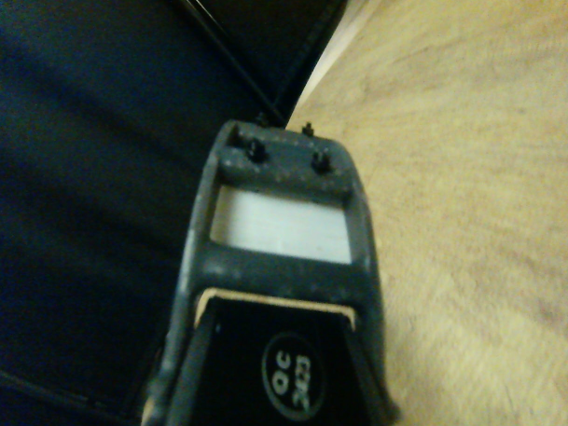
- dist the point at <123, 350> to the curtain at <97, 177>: 364 mm
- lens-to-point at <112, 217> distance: 496 mm
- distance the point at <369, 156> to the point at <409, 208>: 97 mm
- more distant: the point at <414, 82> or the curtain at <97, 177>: the curtain at <97, 177>
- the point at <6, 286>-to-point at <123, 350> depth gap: 106 mm
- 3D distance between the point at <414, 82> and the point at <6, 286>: 722 mm
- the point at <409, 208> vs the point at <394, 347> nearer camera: the point at <394, 347>
